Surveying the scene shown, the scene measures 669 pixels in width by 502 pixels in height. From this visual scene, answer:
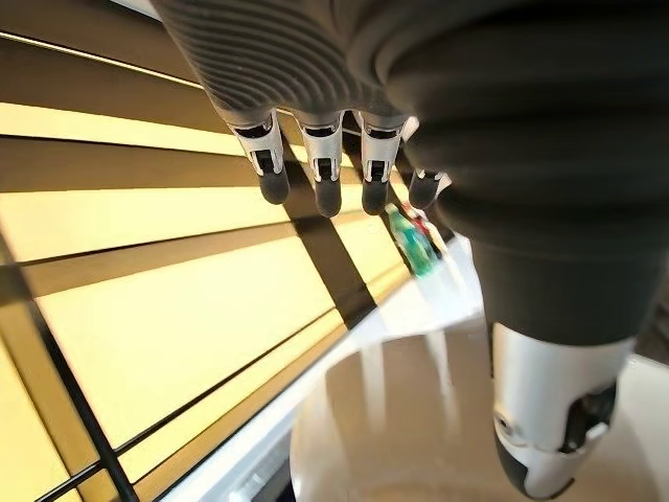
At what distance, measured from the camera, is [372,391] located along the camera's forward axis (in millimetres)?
175

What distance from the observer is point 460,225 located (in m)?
0.062

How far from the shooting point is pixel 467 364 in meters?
0.162

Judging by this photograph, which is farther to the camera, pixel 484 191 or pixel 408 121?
pixel 408 121

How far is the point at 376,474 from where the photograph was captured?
0.166 meters

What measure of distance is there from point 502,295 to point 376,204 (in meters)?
0.118

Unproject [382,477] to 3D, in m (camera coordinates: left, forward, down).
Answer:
(-0.022, 0.166, 0.106)

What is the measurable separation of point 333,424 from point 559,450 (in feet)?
0.395

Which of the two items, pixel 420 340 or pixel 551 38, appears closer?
pixel 551 38

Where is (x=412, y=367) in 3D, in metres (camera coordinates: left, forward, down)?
(-0.039, 0.175, 0.053)

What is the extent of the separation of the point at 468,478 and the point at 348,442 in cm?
6.1

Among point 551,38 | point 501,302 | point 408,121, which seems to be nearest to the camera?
point 551,38

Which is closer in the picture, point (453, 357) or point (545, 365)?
point (545, 365)

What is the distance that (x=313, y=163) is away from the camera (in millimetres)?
154

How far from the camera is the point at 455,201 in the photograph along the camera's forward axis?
0.201 ft

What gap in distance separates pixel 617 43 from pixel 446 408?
0.513 feet

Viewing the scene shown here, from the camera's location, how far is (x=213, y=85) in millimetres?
86

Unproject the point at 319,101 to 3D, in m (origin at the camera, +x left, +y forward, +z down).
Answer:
(0.005, 0.084, -0.043)

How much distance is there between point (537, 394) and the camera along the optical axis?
0.067m

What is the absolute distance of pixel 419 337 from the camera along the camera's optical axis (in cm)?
18.5

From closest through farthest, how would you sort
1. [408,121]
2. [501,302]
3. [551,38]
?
[551,38]
[501,302]
[408,121]

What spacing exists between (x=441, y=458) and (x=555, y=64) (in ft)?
0.564

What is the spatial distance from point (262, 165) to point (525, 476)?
14.5cm
